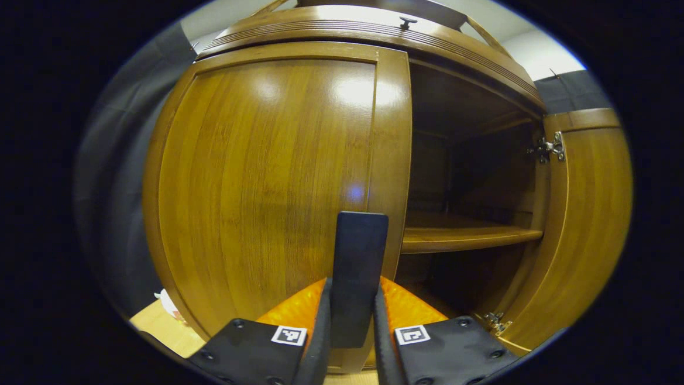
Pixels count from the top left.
**Estimate how far from the lens the shelf at (469, 238) is.
A. 324 mm
B. 160 mm**
B.

**Looking at this photo, is the surface at (508, 155) or the dark vertical handle at (357, 273) farther from where the picture was taken?
A. the surface at (508, 155)
B. the dark vertical handle at (357, 273)**
A.

**Work out how far the surface at (210, 103) is from the camera's viewpoint.
A. 188 mm
B. 281 mm
C. 84 mm
D. 126 mm**
D.

**Work out how far the surface at (314, 154) is from the camera's viewpoint.
A. 377 mm
B. 226 mm
C. 135 mm**
C.

